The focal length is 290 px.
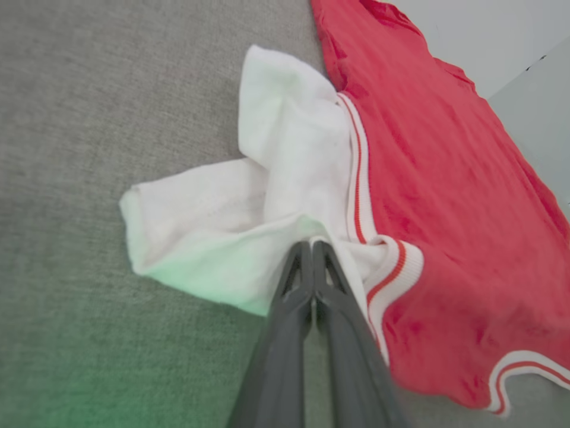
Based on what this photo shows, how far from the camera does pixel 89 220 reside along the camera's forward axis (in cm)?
9.5

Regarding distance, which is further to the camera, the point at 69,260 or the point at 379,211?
the point at 379,211

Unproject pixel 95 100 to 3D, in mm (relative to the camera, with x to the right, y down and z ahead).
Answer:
(-67, -41, 108)

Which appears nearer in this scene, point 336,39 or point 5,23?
point 5,23

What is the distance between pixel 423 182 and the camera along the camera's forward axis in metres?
0.174

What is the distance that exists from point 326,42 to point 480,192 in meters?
0.162

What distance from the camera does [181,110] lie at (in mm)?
122

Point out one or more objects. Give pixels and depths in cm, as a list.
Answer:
- garment (456, 249): 16.3 cm

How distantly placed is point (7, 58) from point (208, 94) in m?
0.067

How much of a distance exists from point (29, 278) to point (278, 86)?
0.101 metres

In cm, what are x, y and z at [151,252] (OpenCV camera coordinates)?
(-4.0, 1.2, 9.3)

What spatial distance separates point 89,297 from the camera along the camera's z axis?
9.0 centimetres

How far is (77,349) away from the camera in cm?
8.6

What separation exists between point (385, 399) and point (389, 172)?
5.08 inches

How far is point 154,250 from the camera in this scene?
3.68 inches

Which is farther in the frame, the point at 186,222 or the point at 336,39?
the point at 336,39

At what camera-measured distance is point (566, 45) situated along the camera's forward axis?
550 millimetres

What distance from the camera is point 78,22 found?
117mm
